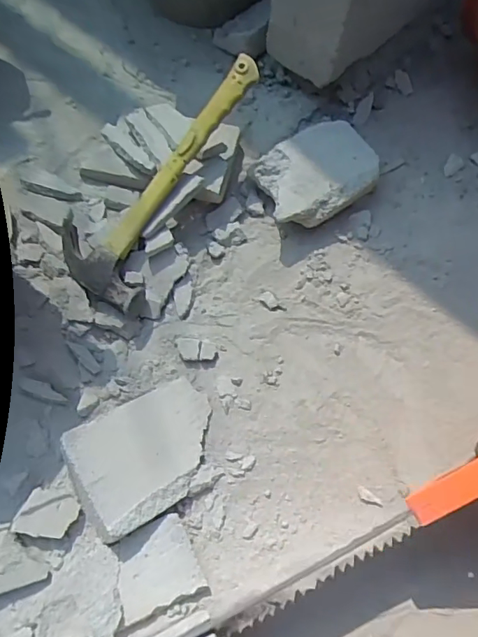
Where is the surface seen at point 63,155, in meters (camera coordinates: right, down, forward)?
(-0.200, -0.186, 0.586)

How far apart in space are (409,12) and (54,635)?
766mm

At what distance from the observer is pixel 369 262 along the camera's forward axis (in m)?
0.571

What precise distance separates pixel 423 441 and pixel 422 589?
0.130 metres

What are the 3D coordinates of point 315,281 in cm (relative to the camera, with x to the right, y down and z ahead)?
(8.3, -3.9, 55.3)

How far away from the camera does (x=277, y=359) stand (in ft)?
1.703

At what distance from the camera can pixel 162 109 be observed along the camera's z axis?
1.880 feet

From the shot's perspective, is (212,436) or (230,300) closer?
(212,436)

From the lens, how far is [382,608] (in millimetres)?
437

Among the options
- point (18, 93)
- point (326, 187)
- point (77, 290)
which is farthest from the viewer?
point (18, 93)

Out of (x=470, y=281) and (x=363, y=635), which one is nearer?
(x=363, y=635)

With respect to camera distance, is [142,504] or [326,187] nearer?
[142,504]

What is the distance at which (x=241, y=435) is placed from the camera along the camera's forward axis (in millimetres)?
489

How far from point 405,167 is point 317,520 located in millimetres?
420

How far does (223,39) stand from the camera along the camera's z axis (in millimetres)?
658

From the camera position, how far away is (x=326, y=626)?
432 mm

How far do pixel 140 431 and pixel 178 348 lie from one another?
0.294ft

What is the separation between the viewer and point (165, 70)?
65.4 cm

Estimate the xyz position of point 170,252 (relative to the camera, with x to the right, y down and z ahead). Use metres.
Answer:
(-0.071, -0.068, 0.526)

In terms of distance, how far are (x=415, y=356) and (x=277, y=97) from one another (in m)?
0.356

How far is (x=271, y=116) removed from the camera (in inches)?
24.89

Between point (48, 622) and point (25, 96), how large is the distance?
22.25 inches

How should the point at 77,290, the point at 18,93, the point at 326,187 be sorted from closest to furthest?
the point at 77,290 → the point at 326,187 → the point at 18,93
